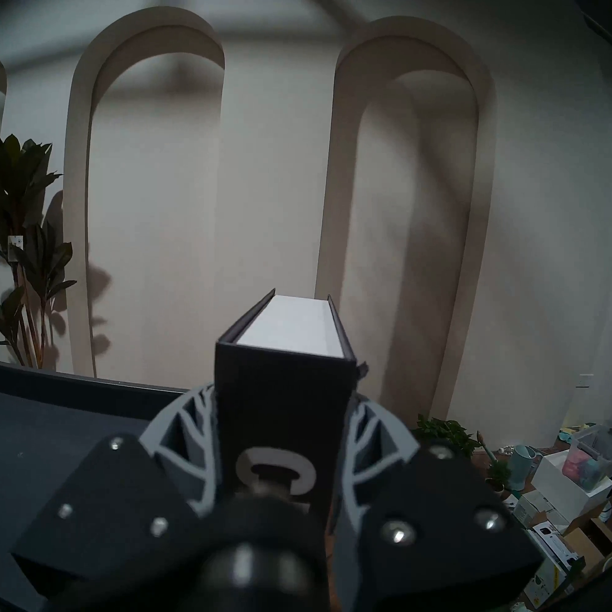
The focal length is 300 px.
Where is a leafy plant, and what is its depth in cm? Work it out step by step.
Location: (429, 428)
Edges: (417, 423), (480, 445)
Span in pixels = √((480 − 417)² + (445 − 423)²) = 67 px
Real span ≈ 31.9 cm
Depth = focal length × real span ÷ span in pixels = 300 × 31.9 ÷ 67 = 142.8 cm
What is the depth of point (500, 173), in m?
1.247
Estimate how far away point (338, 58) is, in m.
1.189
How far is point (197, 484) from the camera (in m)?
0.067
